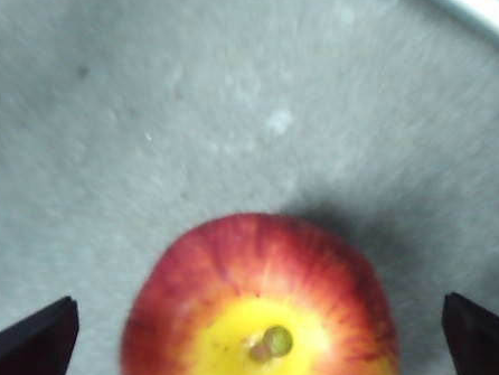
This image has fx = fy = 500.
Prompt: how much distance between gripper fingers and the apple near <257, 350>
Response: 0.5 in

